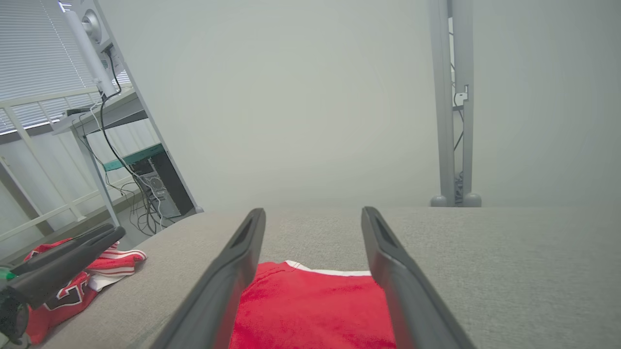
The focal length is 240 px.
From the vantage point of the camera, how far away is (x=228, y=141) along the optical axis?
83.2 cm

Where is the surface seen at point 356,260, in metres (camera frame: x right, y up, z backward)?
(0.058, -0.082, -0.294)

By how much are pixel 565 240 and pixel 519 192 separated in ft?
1.246

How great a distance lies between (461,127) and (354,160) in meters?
0.268

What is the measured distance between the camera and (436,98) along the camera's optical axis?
1.745 feet

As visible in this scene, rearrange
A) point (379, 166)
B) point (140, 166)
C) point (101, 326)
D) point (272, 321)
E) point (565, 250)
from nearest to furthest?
point (272, 321) → point (565, 250) → point (101, 326) → point (379, 166) → point (140, 166)

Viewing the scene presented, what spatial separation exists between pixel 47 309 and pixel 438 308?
508 millimetres

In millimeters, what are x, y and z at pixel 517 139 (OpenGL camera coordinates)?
(451, 116, -503)

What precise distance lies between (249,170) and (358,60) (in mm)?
502

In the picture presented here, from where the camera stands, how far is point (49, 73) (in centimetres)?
199.9

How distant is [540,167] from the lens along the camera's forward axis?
507 millimetres

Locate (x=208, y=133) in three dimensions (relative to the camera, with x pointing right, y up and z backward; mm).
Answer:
(-361, 216, -851)

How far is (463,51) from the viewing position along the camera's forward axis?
18.75 inches

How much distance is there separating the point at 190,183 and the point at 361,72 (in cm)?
82.8

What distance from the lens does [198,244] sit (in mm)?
451

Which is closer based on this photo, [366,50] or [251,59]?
[366,50]

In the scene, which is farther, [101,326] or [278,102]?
[278,102]

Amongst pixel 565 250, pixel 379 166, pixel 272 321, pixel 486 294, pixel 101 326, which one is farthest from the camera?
pixel 379 166

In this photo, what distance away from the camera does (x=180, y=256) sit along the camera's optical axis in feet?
1.394

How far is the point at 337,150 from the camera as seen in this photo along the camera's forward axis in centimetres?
68.5

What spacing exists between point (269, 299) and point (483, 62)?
588 millimetres

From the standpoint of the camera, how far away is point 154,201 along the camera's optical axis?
1.729m

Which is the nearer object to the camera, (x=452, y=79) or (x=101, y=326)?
(x=101, y=326)
